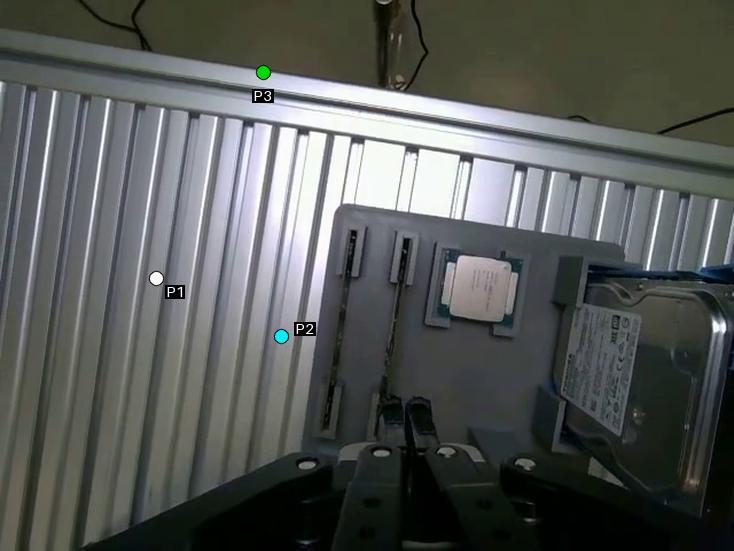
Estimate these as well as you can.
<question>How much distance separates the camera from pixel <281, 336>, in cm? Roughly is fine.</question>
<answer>32 cm</answer>
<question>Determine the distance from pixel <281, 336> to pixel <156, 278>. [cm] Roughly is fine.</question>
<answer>10 cm</answer>
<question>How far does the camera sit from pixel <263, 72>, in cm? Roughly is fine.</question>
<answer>32 cm</answer>
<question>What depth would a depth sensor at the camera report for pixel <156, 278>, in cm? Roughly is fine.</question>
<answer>32 cm</answer>
